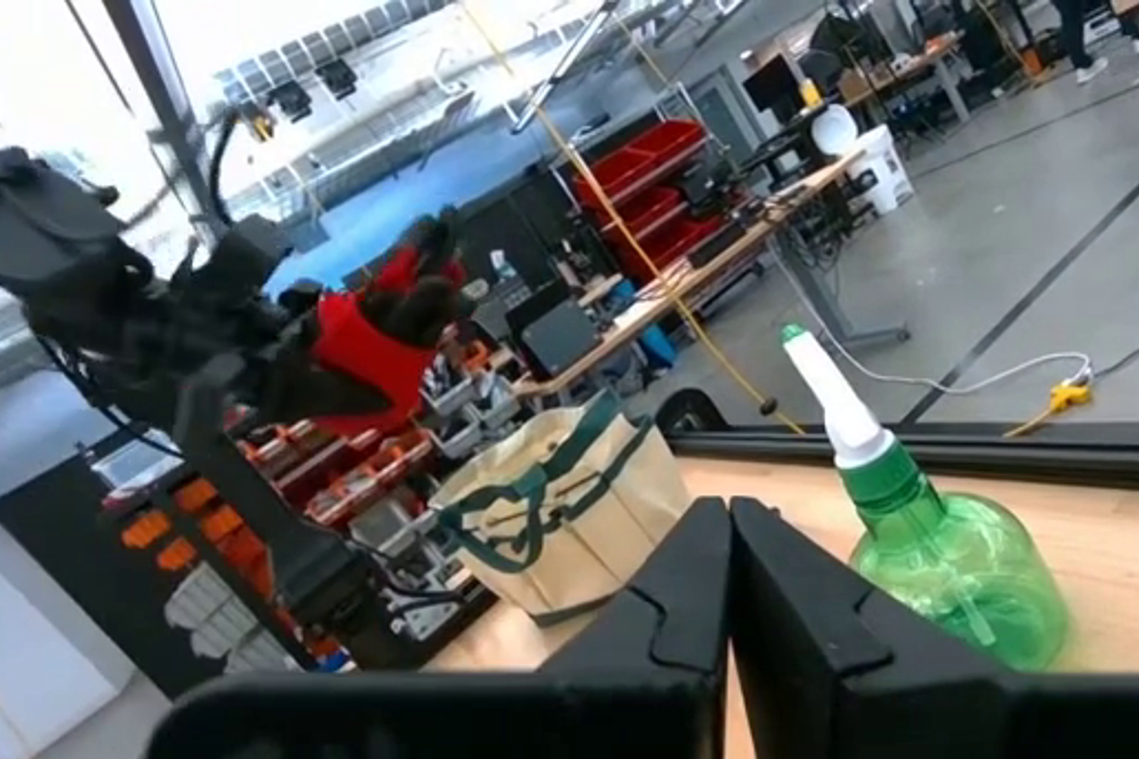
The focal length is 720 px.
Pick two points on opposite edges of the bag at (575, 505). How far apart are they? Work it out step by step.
Physical size ≈ 20.0 cm
Edges: (473, 575), (665, 444)
Size in the image = sqrt((665 - 473)^2 + (575 - 444)^2) = 232 px
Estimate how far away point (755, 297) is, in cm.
539.0
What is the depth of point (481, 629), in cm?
71.2
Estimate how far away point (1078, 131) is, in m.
4.37
